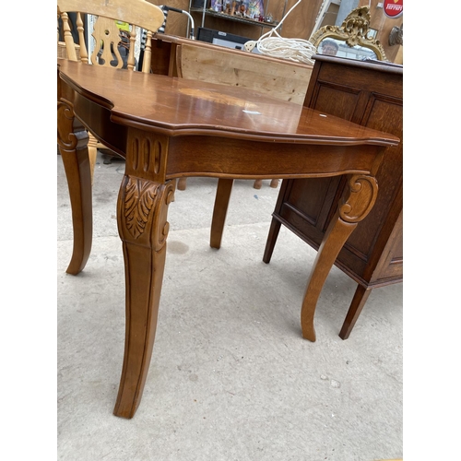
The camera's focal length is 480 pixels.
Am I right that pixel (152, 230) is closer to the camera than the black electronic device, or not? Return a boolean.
True
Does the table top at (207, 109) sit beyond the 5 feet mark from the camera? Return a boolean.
False
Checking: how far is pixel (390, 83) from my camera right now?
5.0 feet
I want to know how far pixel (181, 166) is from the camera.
3.5 feet
